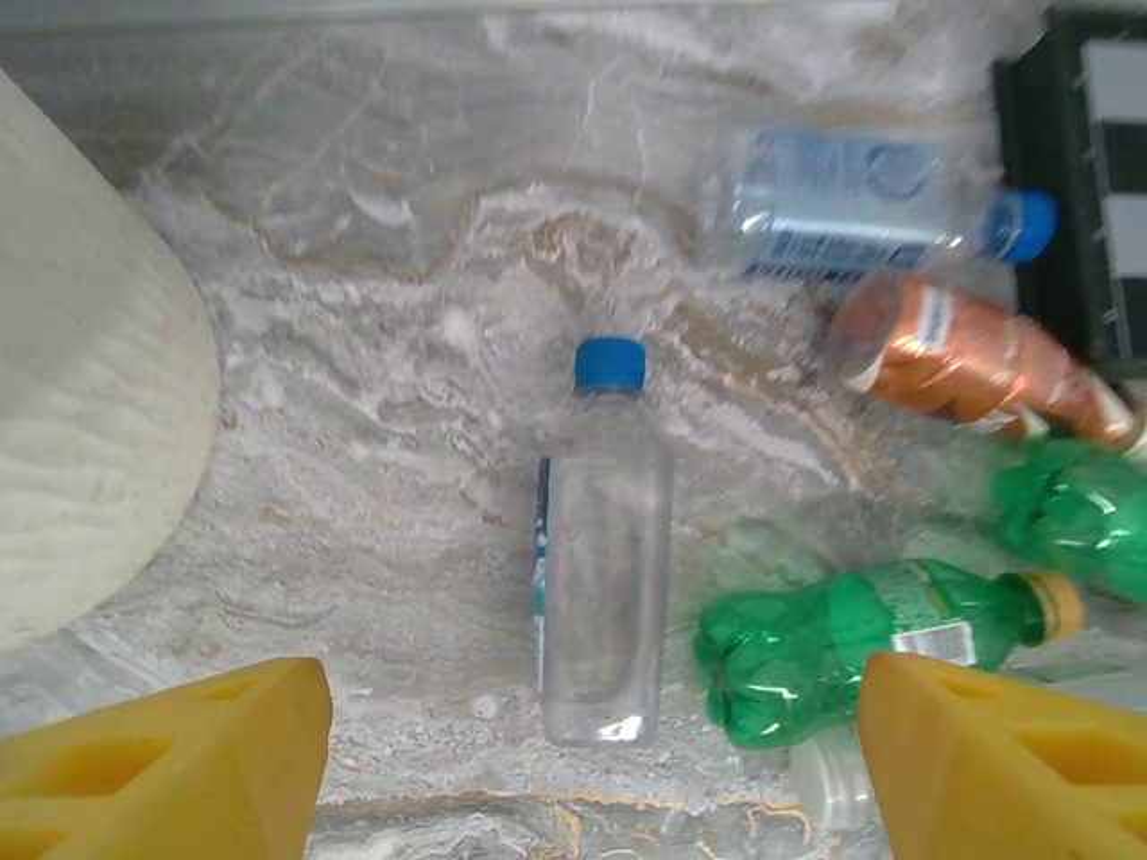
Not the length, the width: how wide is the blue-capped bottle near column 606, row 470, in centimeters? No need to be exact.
5 centimeters, roughly.
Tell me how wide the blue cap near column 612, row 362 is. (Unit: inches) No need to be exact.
My estimate is 1 inch.
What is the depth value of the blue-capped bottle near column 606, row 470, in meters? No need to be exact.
Depth: 0.27 meters.
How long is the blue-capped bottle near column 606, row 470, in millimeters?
Roughly 162 millimeters.
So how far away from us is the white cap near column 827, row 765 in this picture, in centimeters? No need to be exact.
It's about 28 centimeters away.
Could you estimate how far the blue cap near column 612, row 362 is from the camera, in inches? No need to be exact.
12 inches.
